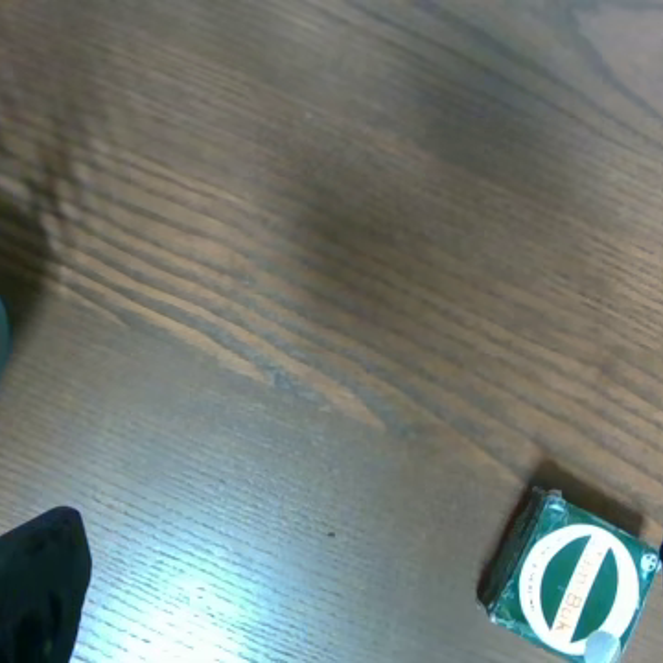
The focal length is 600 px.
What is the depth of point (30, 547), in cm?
8.0
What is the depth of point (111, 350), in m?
0.287
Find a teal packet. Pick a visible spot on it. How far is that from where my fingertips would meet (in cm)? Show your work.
Where the fingertips would meet: at (365, 544), depth ≈ 9.5 cm
Teal packet: at (573, 568), depth ≈ 26.8 cm
Ahead = object depth - fingertip depth = 26.8 - 9.5 = 17.3 cm
Right of the fingertips ≈ 9.2 cm
Down from the fingertips ≈ 7.2 cm
Straight-line distance = √(ahead² + right² + down²) = √(17.3² + 9.2² + 7.2²) = 20.9 cm
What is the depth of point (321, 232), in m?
0.305
